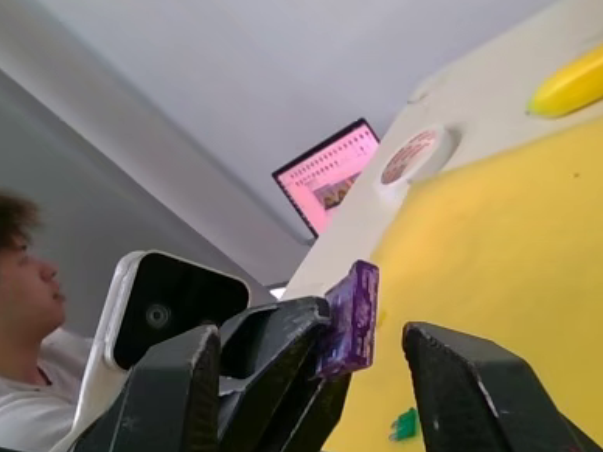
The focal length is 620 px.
<question>How far does the camera sit from the tiny purple plastic fuse @ <352, 319>? Measure in centimeters. No need to be exact.</question>
<answer>11 cm.</answer>
<question>What would a ruler say the tiny purple plastic fuse @ <352, 319> is, lengthwise? Measure in centimeters. No need to be exact.</question>
<answer>2 cm.</answer>
